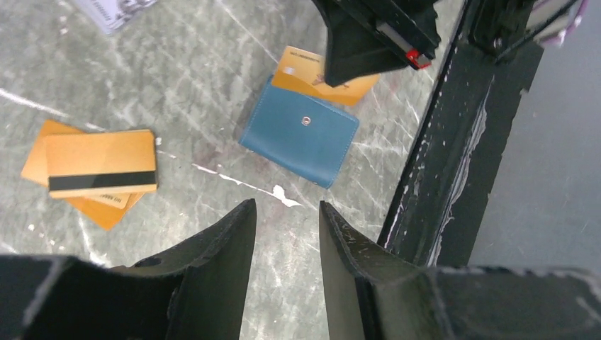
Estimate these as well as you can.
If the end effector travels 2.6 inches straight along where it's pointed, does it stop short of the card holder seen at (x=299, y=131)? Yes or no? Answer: Yes.
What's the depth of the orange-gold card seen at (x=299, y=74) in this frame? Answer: Approximately 10.5 inches.
